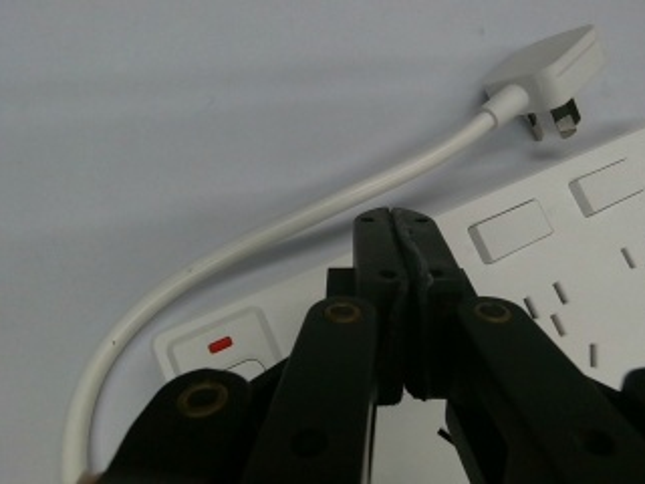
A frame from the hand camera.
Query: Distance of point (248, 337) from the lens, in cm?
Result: ~13.1cm
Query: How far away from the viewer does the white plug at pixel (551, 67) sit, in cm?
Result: ~14.6cm
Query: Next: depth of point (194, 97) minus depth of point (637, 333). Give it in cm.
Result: ~3.1cm
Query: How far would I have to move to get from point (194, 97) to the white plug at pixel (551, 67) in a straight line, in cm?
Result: ~13.1cm
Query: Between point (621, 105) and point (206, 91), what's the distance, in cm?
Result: ~18.2cm
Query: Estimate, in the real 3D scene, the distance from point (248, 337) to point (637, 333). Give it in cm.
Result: ~13.1cm
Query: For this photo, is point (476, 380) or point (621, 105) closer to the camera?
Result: point (476, 380)
